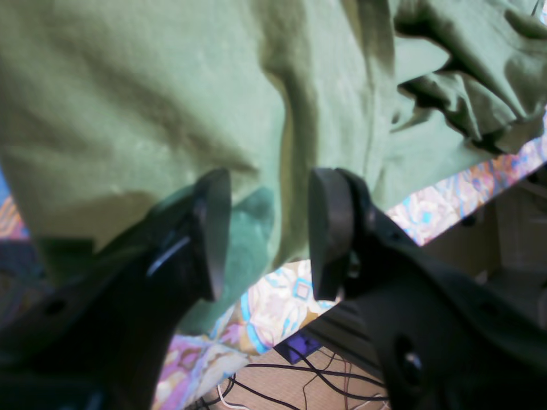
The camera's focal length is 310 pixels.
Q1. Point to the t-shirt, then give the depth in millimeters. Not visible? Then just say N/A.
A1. x=137, y=103, 113 millimetres

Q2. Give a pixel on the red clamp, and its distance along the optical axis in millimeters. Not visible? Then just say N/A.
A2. N/A

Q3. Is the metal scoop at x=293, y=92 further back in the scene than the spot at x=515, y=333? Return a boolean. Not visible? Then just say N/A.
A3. N/A

